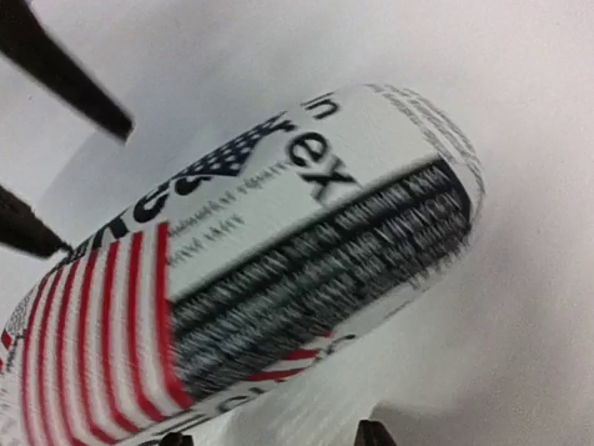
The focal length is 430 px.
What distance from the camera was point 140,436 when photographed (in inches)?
3.55

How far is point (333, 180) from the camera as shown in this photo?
89mm

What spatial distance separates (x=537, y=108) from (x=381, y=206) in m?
0.085

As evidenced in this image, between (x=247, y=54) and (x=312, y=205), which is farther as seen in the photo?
(x=247, y=54)

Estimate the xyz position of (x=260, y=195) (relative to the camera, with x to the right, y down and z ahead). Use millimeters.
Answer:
(-8, -6, 91)

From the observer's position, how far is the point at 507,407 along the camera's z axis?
0.303 feet

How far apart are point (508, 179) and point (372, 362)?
6.8 centimetres

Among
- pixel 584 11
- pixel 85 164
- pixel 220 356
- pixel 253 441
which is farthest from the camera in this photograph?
pixel 85 164

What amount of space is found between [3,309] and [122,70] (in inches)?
5.70

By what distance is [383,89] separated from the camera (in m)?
0.102

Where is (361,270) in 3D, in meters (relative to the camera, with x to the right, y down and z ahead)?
(0.013, 0.009, 0.085)

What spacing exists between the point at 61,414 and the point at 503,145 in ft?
0.480

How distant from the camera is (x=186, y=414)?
8.8 centimetres

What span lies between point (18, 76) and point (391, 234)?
34.0 cm

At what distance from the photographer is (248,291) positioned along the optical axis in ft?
0.275

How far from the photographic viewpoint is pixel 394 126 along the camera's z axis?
93 millimetres

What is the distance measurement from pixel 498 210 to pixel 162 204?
3.67 inches

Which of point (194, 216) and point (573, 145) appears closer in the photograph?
point (194, 216)

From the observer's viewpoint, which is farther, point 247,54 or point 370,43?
point 247,54

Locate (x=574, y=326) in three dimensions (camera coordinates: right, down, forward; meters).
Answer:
(0.074, 0.027, 0.095)

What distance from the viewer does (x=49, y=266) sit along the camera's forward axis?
167 millimetres

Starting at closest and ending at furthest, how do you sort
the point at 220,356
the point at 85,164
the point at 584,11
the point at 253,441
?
the point at 220,356 → the point at 253,441 → the point at 584,11 → the point at 85,164

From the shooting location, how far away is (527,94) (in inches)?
5.17
